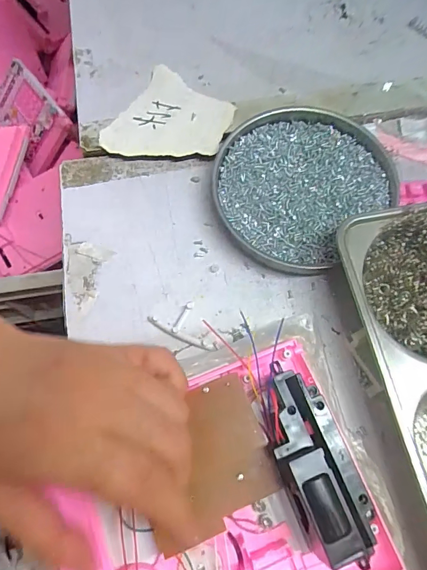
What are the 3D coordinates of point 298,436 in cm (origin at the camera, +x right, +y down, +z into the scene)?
(4.6, 8.1, 22.0)

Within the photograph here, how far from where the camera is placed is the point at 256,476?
0.229 meters

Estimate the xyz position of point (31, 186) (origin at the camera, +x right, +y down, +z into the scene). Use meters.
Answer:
(-0.281, -0.152, 0.635)

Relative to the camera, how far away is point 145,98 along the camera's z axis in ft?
1.161

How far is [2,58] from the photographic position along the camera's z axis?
0.722 metres

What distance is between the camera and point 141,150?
1.096 feet

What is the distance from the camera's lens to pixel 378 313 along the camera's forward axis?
266mm

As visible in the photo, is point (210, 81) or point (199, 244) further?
point (210, 81)

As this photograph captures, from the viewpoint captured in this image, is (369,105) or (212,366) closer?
(212,366)

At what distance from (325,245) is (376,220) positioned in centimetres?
4.0

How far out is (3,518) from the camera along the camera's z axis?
0.178 m

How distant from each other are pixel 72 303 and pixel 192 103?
19.5 cm

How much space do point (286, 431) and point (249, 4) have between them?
1.266ft

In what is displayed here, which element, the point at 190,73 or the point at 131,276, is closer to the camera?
the point at 131,276

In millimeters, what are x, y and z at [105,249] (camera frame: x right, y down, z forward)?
(-82, -27, 313)

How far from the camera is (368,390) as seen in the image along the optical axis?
0.915 feet

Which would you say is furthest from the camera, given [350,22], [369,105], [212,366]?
[350,22]

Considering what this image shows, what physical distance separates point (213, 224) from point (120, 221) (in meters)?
0.074

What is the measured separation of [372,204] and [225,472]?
0.710ft

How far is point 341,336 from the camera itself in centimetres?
29.3

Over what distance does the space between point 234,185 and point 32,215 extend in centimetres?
43.9

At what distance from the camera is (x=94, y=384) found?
18.3 cm

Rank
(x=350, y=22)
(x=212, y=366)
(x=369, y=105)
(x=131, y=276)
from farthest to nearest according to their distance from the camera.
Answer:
1. (x=350, y=22)
2. (x=369, y=105)
3. (x=131, y=276)
4. (x=212, y=366)
